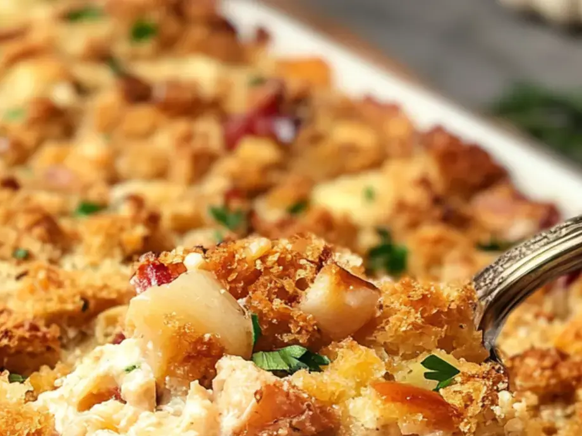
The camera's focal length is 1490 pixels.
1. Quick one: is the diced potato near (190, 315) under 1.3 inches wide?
Yes.
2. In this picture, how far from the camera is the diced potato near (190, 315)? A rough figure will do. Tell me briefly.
About 10 inches.
